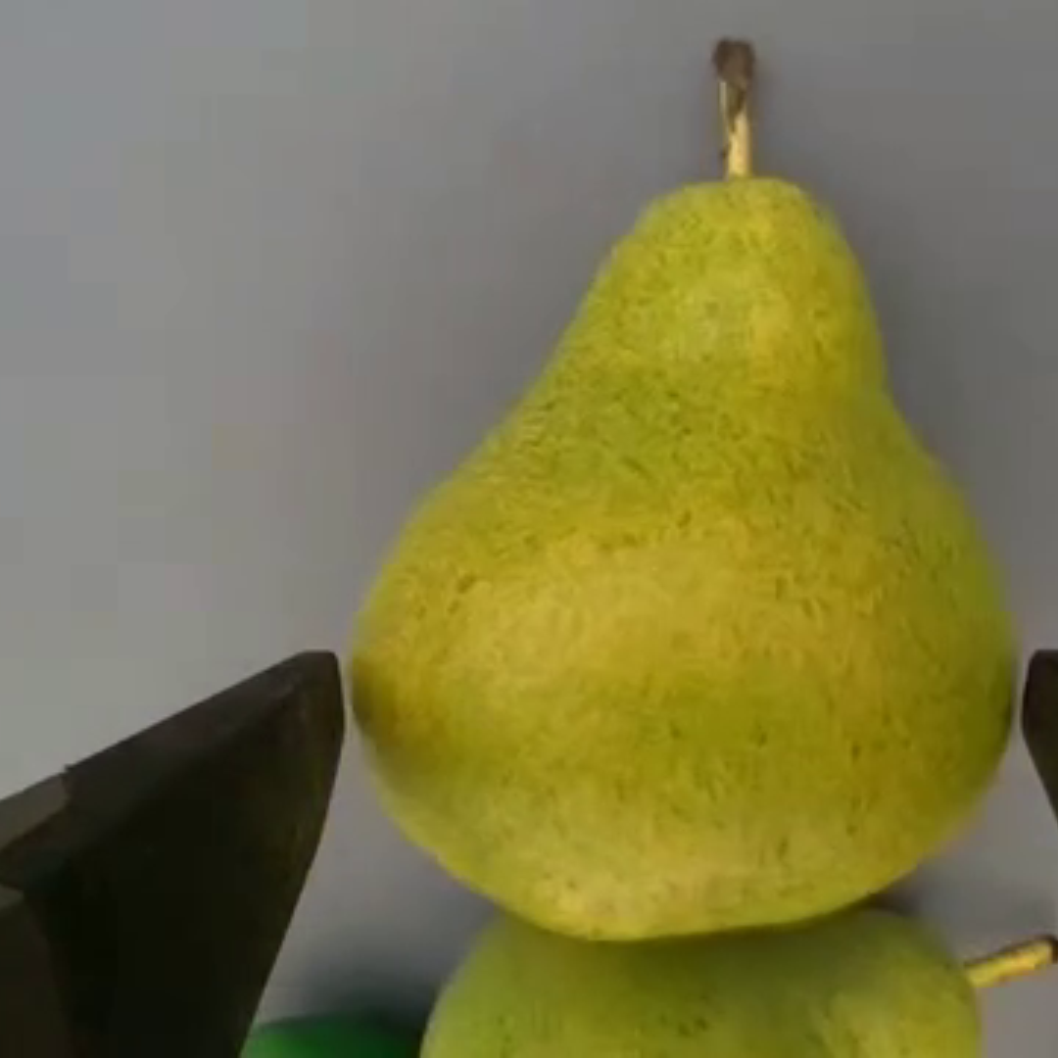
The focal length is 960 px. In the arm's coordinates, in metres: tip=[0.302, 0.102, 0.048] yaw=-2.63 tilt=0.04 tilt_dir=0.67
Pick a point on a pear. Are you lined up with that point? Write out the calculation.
Pear: pixel (683, 659)
Where the gripper would land: (683, 704)
Offset right in the image ≈ -0.001 m
Offset up in the image ≈ 0.012 m
Image right, in the arm's axes = (cos(yaw), sin(yaw)) = (cos(-2.63), sin(-2.63)) = (-0.872, -0.490)
Image up, in the arm's axes = (-sin(yaw), cos(yaw)) = (0.490, -0.872)
Move = offset right × image right + offset up × image up = -0.001 × (-0.872, -0.490) + 0.012 × (0.490, -0.872) = (0.007, -0.010) m
Goal = tip + move = (0.302, 0.102) + (0.007, -0.010) = (0.309, 0.092) m
Distance to move = √(0.007² + (-0.010)²) = 0.012 m
Lined up (within 0.02 m)? 0.012 < 0.02, so yes
